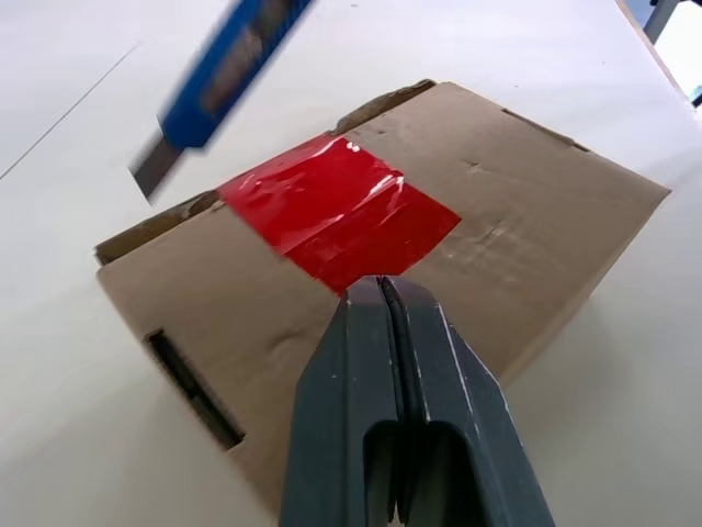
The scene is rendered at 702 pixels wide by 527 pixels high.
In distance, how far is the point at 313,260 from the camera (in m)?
0.118

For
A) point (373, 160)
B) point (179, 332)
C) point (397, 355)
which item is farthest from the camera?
point (373, 160)

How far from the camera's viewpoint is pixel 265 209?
0.132 meters

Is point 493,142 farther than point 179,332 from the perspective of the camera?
Yes

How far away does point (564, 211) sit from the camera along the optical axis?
128 millimetres

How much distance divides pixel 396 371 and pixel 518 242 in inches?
2.99

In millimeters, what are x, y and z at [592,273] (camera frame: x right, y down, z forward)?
(64, 2, 113)

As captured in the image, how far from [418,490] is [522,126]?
13.6 cm

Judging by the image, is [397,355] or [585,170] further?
[585,170]

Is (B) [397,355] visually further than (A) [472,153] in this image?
No

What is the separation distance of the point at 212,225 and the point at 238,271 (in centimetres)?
2.1

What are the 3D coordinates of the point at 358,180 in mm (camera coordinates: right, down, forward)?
(2, -27, 139)

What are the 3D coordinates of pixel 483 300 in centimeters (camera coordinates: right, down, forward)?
(3.4, 0.9, 11.1)

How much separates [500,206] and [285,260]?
0.220 feet

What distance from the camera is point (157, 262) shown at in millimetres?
118

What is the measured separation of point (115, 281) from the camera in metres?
0.113

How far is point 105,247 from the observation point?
0.121 metres

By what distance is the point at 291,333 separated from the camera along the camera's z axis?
102mm

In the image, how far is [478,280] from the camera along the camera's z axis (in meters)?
0.115

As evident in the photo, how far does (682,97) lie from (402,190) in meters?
0.360

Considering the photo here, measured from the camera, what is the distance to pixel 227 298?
0.363 feet

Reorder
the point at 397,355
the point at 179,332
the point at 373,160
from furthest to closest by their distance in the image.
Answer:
the point at 373,160 > the point at 179,332 > the point at 397,355
